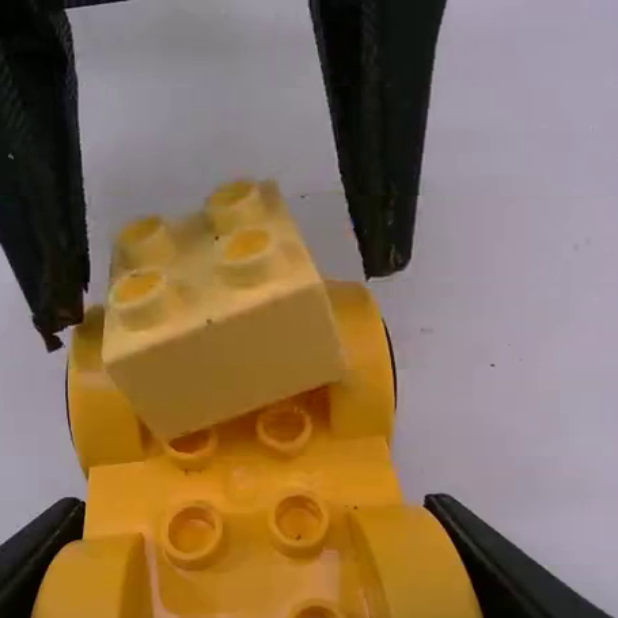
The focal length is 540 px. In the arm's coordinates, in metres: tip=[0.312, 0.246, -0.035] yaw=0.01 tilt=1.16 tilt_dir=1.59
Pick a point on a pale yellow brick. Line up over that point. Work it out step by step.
Pale yellow brick: at (228, 355)
Spot straight below the gripper: (260, 527)
Error right in the image ≈ -0.004 m
Error up in the image ≈ 0.013 m
Image right, in the arm's axes = (cos(yaw), sin(yaw)) = (cos(0.01), sin(0.01)) = (1.000, 0.010)
Image up, in the arm's axes = (-sin(yaw), cos(yaw)) = (-0.010, 1.000)
Move = error right × image right + error up × image up = -0.004 × (1.000, 0.010) + 0.013 × (-0.010, 1.000) = (-0.004, 0.013) m
Goal = tip + move = (0.312, 0.246) + (-0.004, 0.013) = (0.308, 0.259) m
Length of the move = √((-0.004)² + 0.013²) = 0.014 m
Lined up before the move (within 0.02 m)? 0.014 < 0.02, so yes
